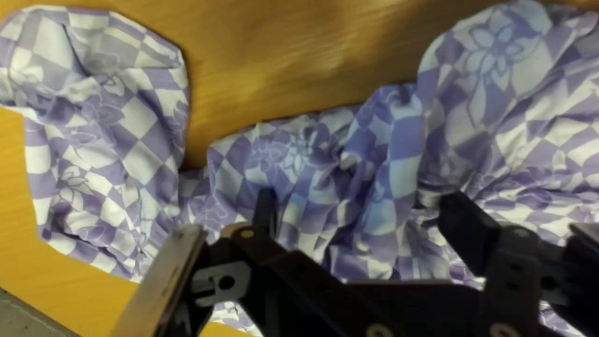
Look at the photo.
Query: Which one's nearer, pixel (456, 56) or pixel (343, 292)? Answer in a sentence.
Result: When pixel (456, 56) and pixel (343, 292) are compared by distance to the camera, the closer is pixel (343, 292).
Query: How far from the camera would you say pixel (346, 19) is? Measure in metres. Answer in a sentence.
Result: Relative to the camera, pixel (346, 19) sits at a depth of 0.153 m.
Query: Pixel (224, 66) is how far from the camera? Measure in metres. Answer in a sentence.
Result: The distance from the camera to pixel (224, 66) is 0.168 m.
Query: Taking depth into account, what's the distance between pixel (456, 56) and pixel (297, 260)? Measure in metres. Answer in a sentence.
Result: The actual distance between pixel (456, 56) and pixel (297, 260) is close to 0.093 m.
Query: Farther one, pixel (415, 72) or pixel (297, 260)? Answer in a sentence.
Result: Of pixel (415, 72) and pixel (297, 260), the more remote from the camera is pixel (415, 72).
